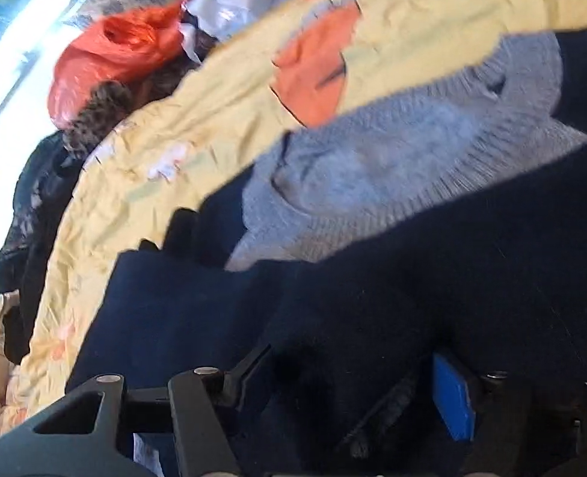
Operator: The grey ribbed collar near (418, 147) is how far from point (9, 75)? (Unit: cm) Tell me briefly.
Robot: The 3D distance between point (9, 75) and the grey ribbed collar near (418, 147) comes to 222 cm.
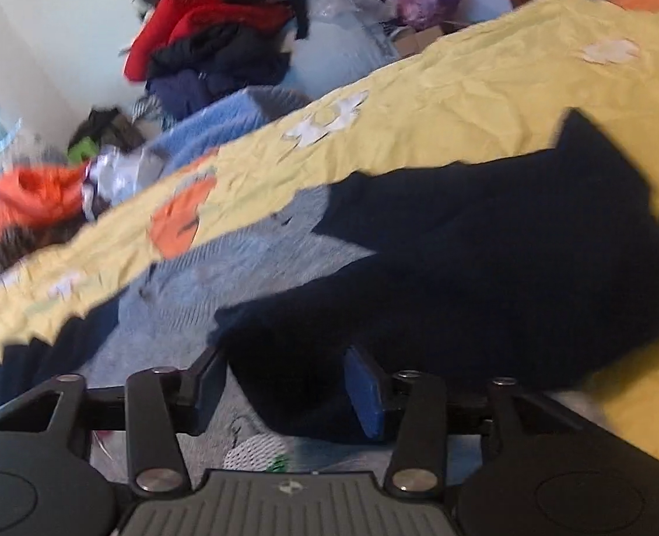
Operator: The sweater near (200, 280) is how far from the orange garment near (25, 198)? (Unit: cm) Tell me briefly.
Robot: The 3D distance between the orange garment near (25, 198) and the sweater near (200, 280) comes to 71 cm.
